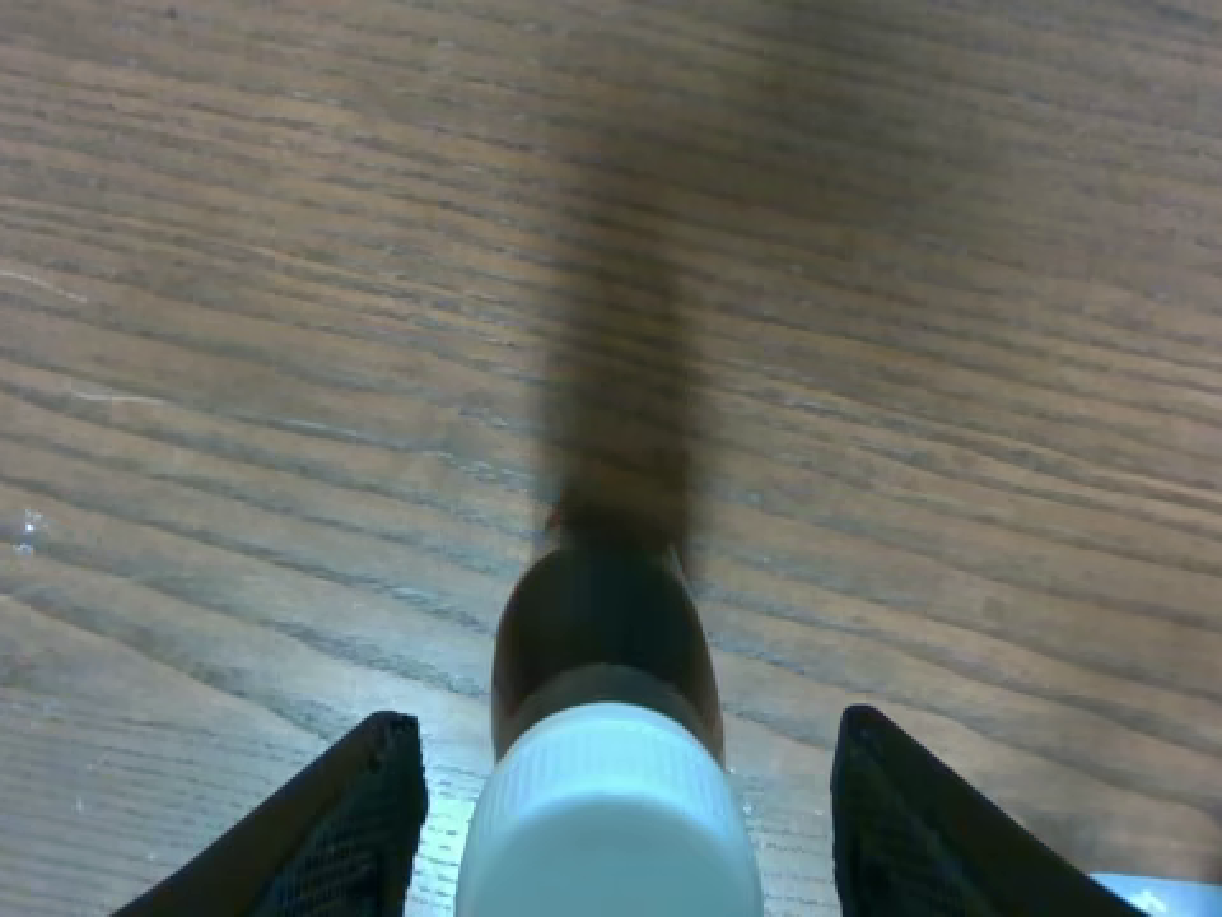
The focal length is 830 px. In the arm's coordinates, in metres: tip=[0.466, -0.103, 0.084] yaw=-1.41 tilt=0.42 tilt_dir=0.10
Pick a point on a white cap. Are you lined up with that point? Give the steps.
White cap: at (609, 836)
Where the gripper would land: (600, 753)
Error right in the picture ≈ 0.000 m
Error up in the picture ≈ 0.001 m
Picture right, in the arm's axes = (cos(yaw), sin(yaw)) = (cos(-1.41), sin(-1.41)) = (0.160, -0.987)
Picture up, in the arm's axes = (-sin(yaw), cos(yaw)) = (0.987, 0.160)
Move = error right * picture right + error up * picture up = 0.000 * (0.160, -0.987) + 0.001 * (0.987, 0.160) = (0.001, 0.000) m
Goal = tip + move = (0.466, -0.103) + (0.001, 0.000) = (0.467, -0.103) m
Length of the move = sqrt(0.001^2 + 0.000^2) = 0.001 m
Lined up (within 0.02 m)? 0.001 < 0.02, so yes
